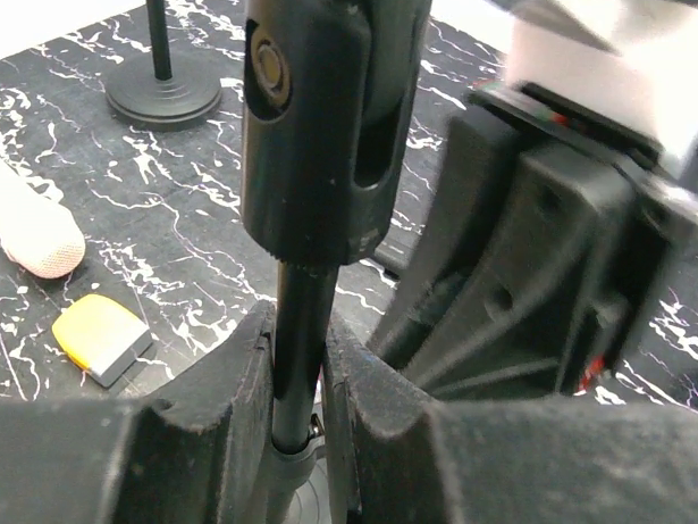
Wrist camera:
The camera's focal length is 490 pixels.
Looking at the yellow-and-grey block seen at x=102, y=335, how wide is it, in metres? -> approx. 0.055 metres
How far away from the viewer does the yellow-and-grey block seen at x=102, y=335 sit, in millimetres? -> approx. 308 millimetres
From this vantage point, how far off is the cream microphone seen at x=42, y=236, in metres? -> approx. 0.325 metres
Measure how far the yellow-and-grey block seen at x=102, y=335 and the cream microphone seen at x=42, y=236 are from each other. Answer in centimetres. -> approx. 8.1 centimetres
